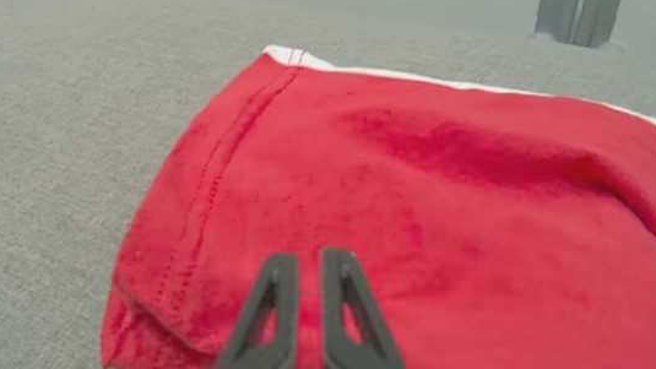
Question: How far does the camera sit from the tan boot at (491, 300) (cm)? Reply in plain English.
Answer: No tan boot in view, so I can't say.

